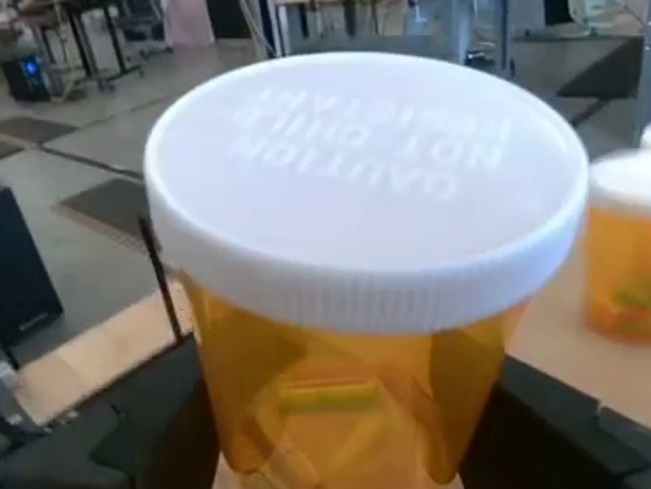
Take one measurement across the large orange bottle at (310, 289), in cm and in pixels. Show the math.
True size ≈ 6.8 cm
Edge pixels: (226, 459), (426, 58)
Size in the image = √((426 - 226)² + (459 - 58)²) = 448 px
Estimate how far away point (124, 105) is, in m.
4.734
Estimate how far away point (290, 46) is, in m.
3.690
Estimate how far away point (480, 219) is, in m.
0.061
